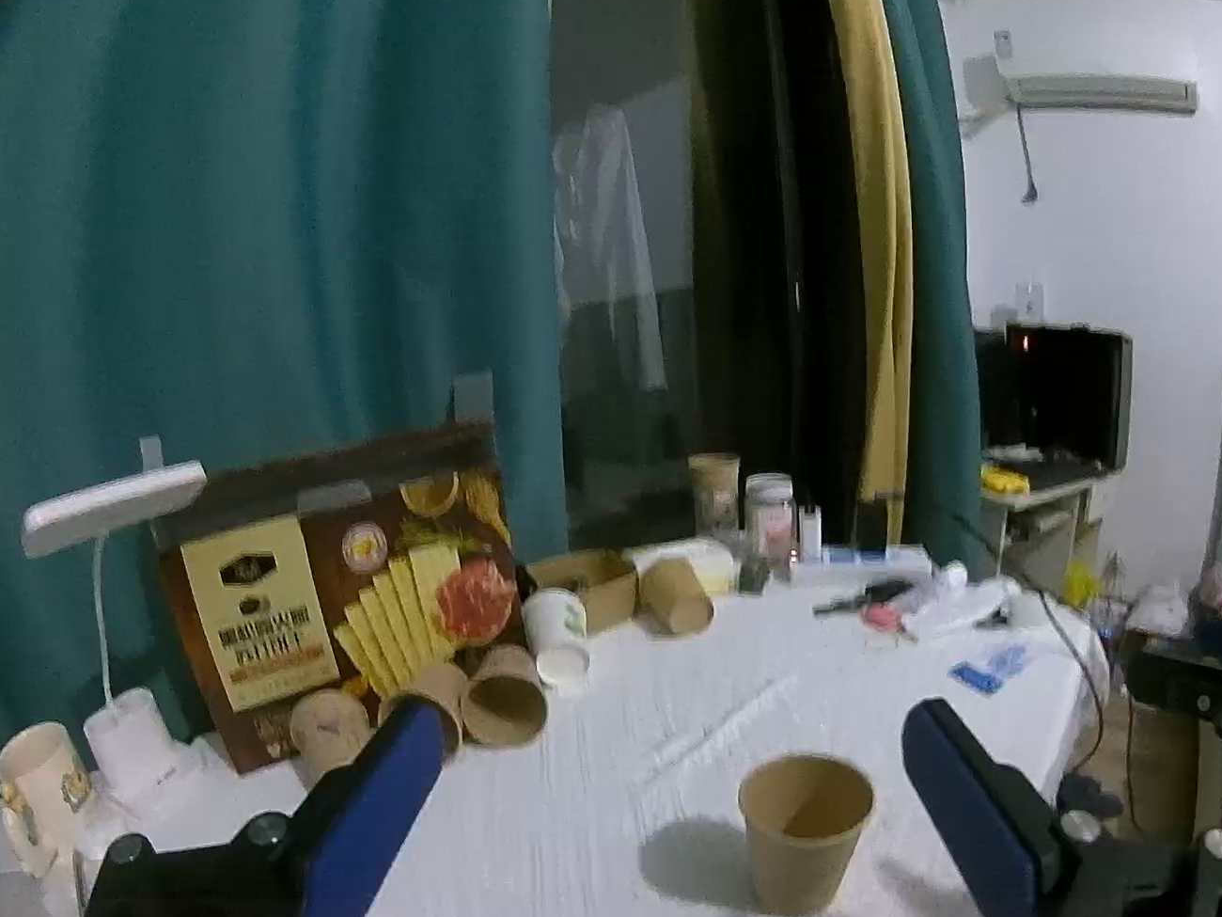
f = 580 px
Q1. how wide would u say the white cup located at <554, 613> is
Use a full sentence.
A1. The white cup located at <554, 613> has a width of 5.9 cm.

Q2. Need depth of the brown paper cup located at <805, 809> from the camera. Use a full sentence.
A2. From where the picture was taken, the brown paper cup located at <805, 809> is about 32.3 cm away.

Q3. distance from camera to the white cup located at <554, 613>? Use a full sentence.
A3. The distance from the camera to the white cup located at <554, 613> is 57.9 cm.

